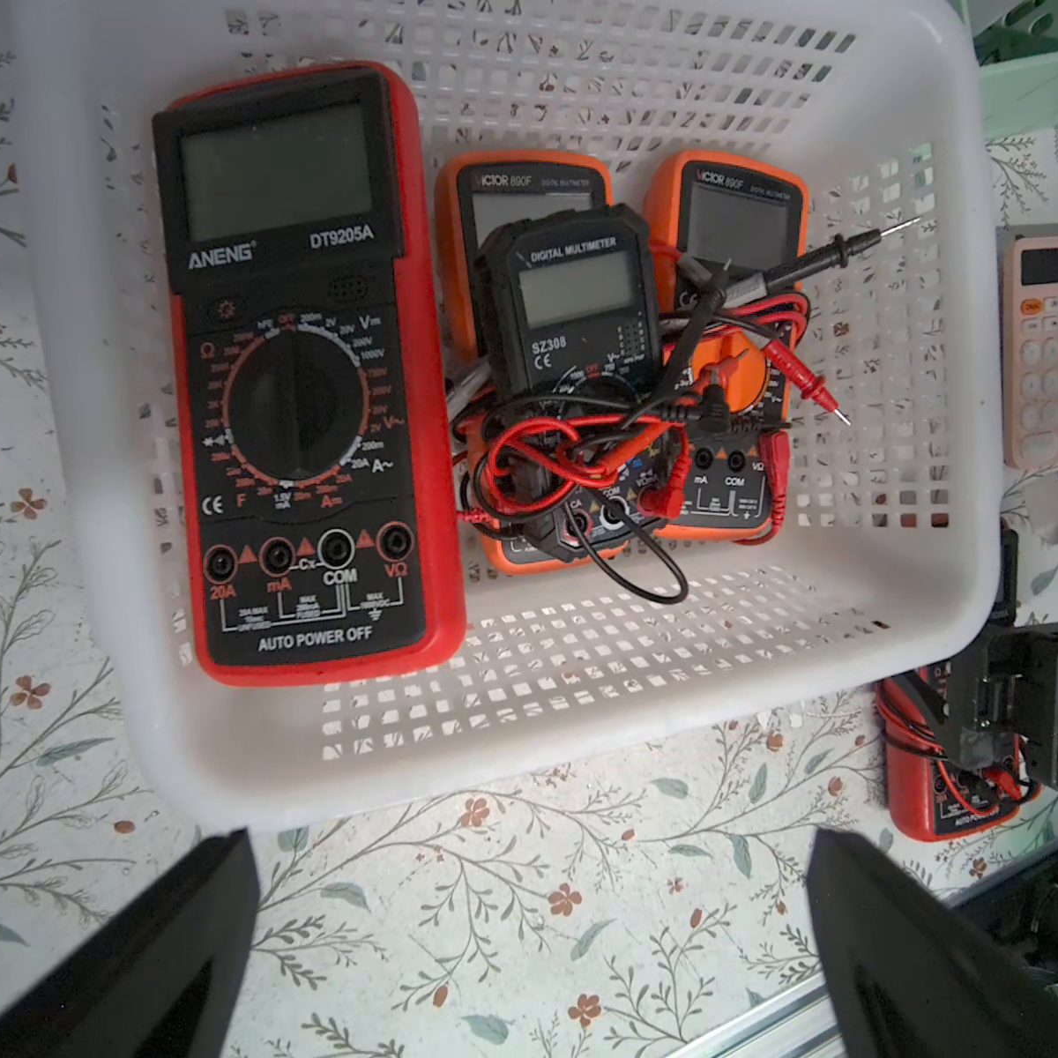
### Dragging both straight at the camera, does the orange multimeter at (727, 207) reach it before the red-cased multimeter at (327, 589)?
no

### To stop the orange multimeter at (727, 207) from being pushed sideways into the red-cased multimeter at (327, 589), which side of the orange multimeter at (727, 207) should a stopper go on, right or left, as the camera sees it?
left

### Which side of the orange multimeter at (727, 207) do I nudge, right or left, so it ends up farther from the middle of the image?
left

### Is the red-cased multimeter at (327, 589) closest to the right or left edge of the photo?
left

